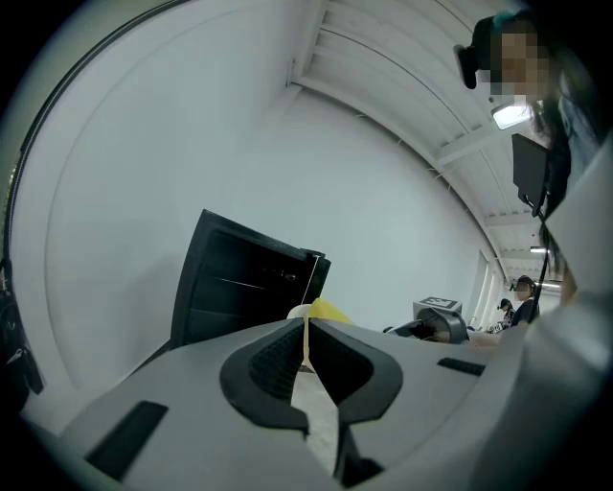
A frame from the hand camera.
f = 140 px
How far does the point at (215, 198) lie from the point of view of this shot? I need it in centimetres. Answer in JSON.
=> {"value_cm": 91.8}
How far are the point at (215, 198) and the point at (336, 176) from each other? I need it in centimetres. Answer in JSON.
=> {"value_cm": 103.7}
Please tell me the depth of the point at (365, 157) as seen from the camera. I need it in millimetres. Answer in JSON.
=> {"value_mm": 1346}
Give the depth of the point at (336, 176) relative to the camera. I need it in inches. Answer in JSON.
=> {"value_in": 49.2}
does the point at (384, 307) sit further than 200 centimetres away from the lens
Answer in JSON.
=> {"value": false}
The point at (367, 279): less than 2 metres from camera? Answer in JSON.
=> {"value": true}
